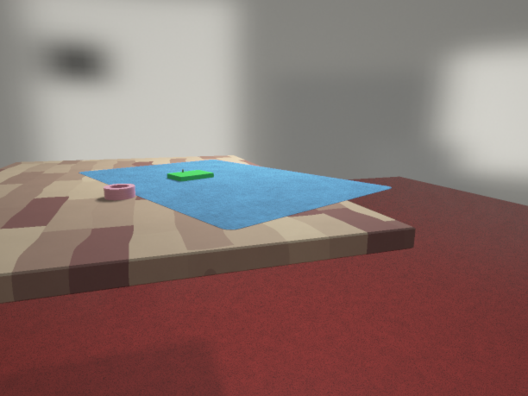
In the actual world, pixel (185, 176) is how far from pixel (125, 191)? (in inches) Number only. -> 7
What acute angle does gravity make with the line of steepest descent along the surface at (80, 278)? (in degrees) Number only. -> 0
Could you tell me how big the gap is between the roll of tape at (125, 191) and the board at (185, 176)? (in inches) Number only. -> 5
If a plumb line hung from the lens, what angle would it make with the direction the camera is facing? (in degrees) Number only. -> 77
